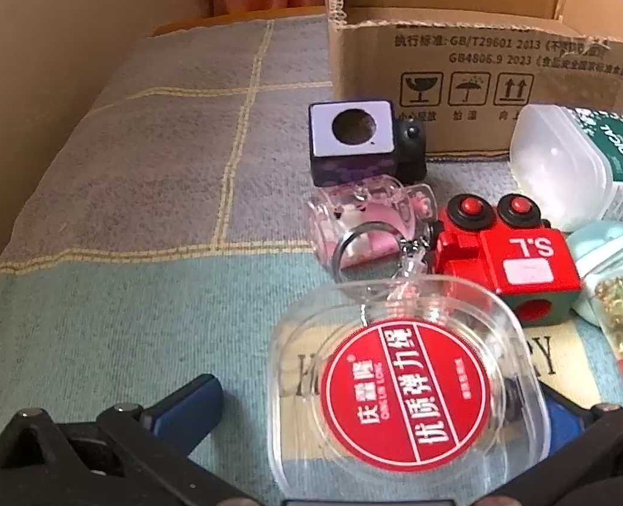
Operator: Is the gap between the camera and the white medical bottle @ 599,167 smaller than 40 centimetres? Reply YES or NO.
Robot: YES
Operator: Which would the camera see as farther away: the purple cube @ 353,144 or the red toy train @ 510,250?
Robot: The purple cube, by depth.
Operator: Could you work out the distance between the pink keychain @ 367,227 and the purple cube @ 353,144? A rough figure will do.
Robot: Approximately 4 centimetres.
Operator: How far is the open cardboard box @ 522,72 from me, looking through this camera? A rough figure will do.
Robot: It's 19 centimetres away.
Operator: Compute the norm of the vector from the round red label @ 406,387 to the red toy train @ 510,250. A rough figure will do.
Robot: It's about 7 centimetres.
